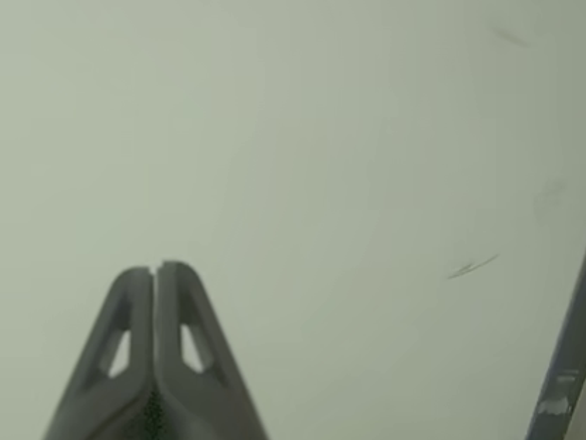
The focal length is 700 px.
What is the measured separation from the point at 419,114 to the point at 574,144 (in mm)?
188

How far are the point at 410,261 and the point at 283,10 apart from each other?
0.349m

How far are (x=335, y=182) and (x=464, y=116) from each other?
0.152 meters

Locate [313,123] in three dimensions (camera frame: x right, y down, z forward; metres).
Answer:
(0.016, -0.108, 0.833)

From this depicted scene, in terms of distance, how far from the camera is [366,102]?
2.741 feet

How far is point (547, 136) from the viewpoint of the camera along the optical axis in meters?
0.897

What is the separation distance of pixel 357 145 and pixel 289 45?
0.461ft

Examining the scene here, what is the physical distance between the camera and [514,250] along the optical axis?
95.8cm

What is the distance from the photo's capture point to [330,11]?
0.784 m

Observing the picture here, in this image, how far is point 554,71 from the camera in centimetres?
86.4

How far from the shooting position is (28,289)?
845 millimetres

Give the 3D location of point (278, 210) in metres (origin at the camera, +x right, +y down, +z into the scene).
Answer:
(-0.022, -0.013, 0.870)

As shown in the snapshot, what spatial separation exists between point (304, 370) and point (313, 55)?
420 mm

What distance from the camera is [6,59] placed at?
72.7cm

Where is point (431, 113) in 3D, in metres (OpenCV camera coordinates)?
(0.143, -0.116, 0.855)

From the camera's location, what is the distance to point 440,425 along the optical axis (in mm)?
1069

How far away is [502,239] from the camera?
3.106ft
